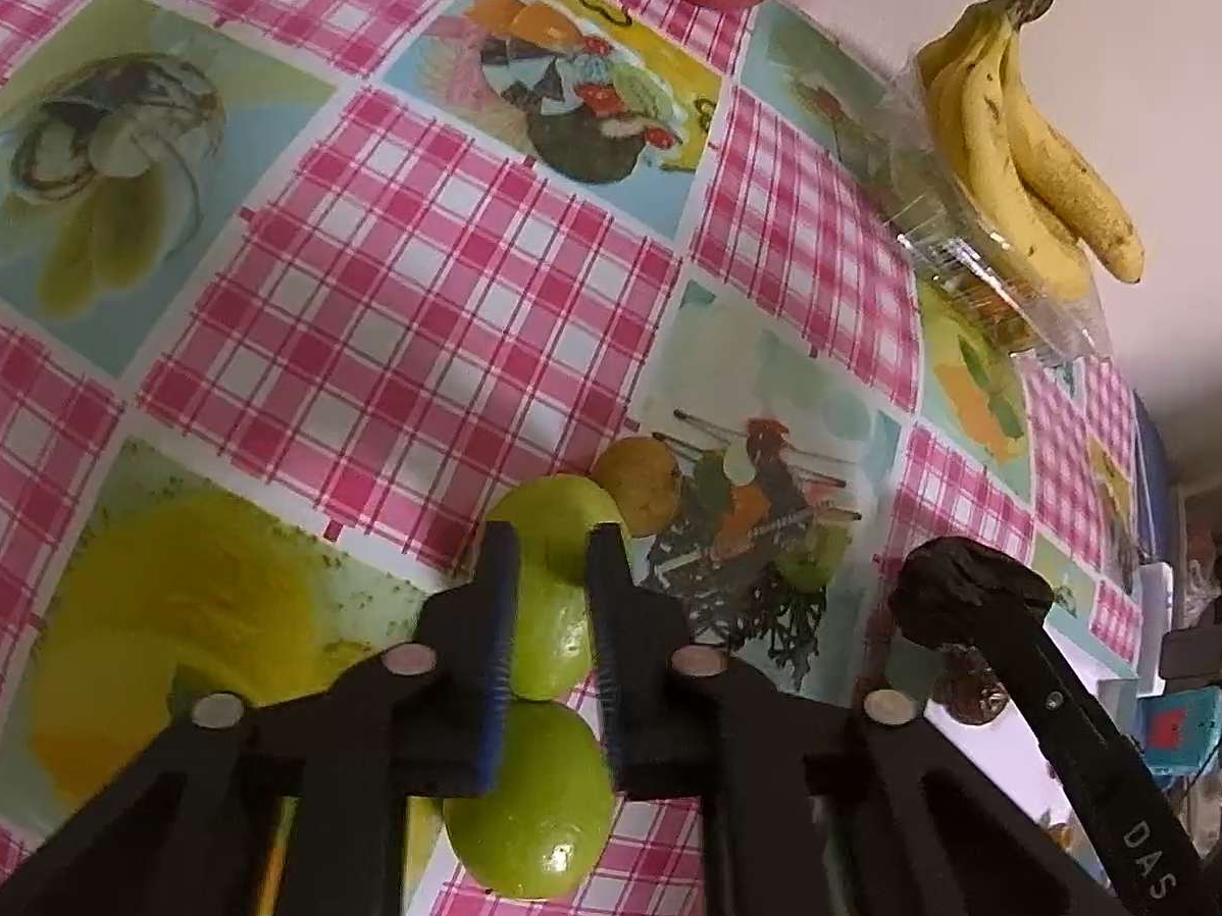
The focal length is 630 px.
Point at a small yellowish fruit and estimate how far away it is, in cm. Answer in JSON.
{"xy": [640, 486], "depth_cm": 15.1}
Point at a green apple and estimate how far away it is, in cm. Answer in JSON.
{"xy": [551, 611], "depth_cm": 12.2}
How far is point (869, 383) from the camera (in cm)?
21.6
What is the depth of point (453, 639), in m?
0.082
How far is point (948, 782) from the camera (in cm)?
4.7
